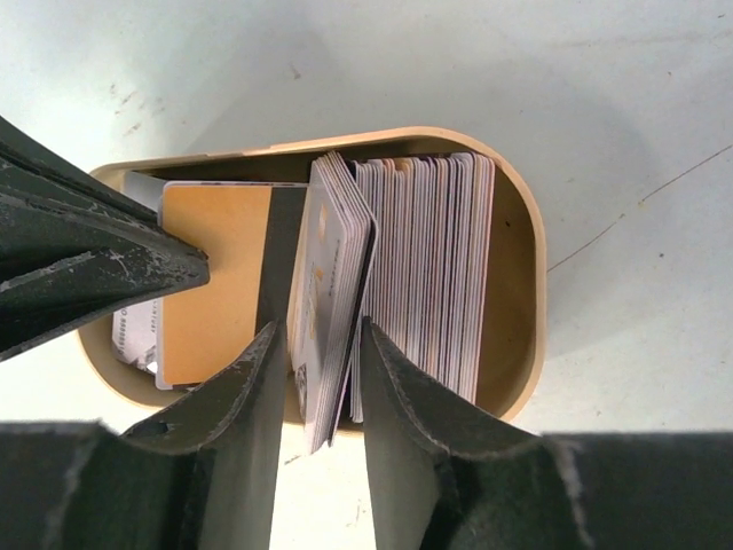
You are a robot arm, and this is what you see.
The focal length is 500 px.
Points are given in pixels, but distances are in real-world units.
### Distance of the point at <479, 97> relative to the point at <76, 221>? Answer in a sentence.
It comes to 13.8 centimeters.

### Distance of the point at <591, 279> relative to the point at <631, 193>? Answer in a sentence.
It comes to 3.1 centimeters.

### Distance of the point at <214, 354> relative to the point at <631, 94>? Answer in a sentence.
It comes to 16.8 centimeters.

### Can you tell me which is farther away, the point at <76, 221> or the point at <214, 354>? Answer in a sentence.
The point at <214, 354> is deeper.

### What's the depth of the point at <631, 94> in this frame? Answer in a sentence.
I'd estimate 16.4 centimeters.

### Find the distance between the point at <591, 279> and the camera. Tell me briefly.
17.9 centimeters.

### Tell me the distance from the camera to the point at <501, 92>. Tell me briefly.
Depth: 17.6 centimeters.

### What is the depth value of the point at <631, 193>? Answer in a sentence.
I'd say 17.0 centimeters.

